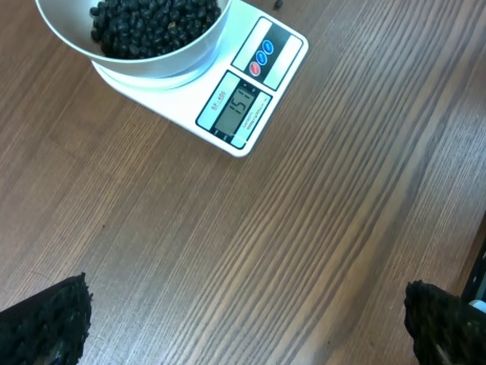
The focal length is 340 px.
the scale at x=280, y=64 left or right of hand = right
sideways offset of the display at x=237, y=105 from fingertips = left: 1.9 cm
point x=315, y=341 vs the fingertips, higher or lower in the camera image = lower
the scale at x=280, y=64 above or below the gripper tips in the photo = above
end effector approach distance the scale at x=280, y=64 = 30.5 cm
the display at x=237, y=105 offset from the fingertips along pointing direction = 27.4 cm
